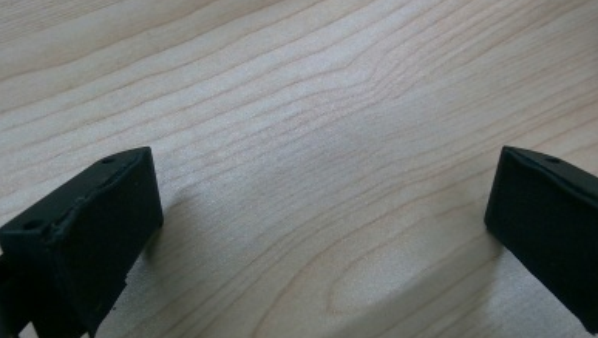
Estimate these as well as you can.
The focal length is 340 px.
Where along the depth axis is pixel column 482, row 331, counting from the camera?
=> About 8.5 cm from the camera.
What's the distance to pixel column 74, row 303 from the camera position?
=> Its depth is about 5.5 cm.
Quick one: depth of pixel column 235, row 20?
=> Somewhere near 12.3 cm.
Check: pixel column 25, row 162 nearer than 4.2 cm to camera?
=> No
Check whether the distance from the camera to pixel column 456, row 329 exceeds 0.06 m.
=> Yes
